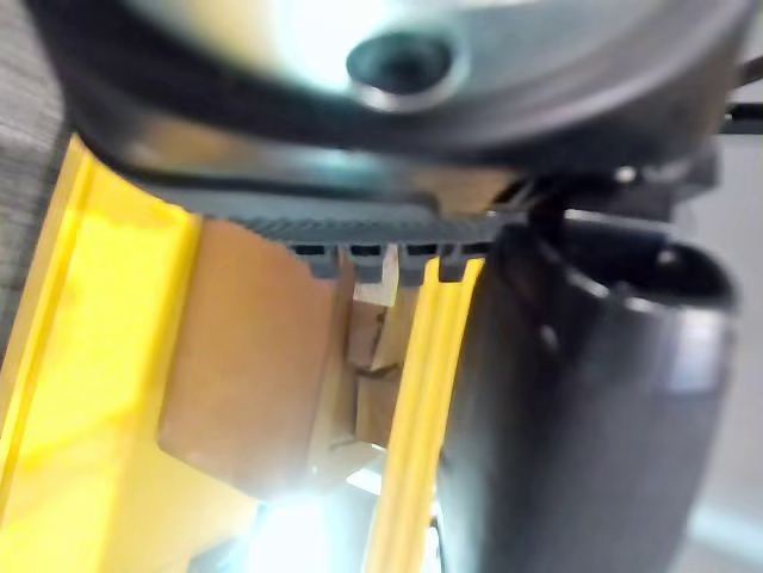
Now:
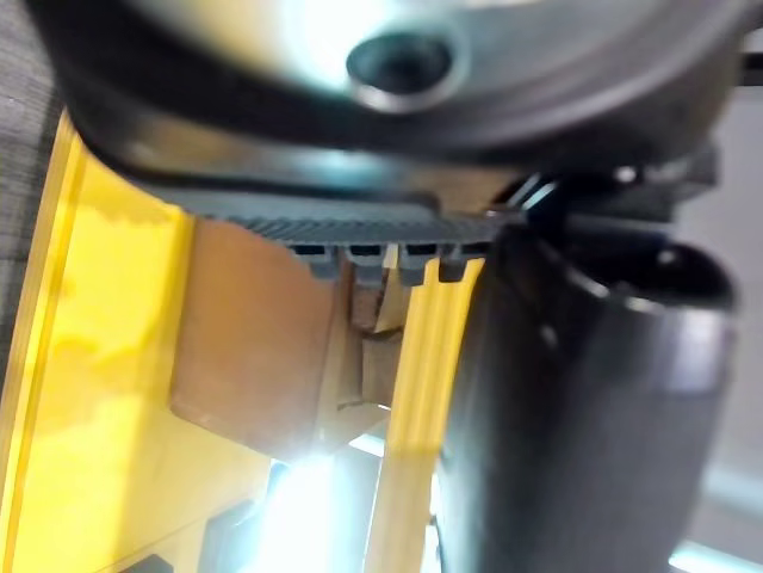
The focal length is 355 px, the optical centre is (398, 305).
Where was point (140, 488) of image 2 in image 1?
[123, 525]
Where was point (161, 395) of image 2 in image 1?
[150, 428]
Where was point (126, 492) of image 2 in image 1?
[109, 529]
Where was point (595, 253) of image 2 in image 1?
on the gripper
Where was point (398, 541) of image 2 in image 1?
out of view
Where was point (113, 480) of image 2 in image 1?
[97, 516]
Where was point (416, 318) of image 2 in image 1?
[412, 374]
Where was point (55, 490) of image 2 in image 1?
[37, 525]
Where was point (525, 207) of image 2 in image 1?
on the gripper
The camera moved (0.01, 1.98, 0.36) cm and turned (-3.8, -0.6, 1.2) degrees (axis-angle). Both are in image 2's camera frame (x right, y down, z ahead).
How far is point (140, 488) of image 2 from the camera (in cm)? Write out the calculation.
In image 1: (123, 525)
Lens distortion: small
Without the rotation = (123, 525) rotated by (3.8, 0.6, -1.2) degrees = (143, 497)
Parallax in y = 497 − 488 = 9 px, too small to triangulate
Depth by eye ≈ 59.8 cm
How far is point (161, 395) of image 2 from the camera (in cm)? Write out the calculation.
In image 1: (150, 428)
Lens distortion: small
Without the rotation = (150, 428) rotated by (3.8, 0.6, -1.2) degrees = (163, 406)
Parallax in y = 406 − 395 = 11 px
Pixels from centre = 406 − 305 = 101 px
Depth = (focal length × move down − pixels from centre × move ahead) ÷ parallax = (355 × 1.98 − 101 × 0.36) ÷ 11 = (702.9 − 36.36) ÷ 11 = 666.54 ÷ 11 = 60.6 cm
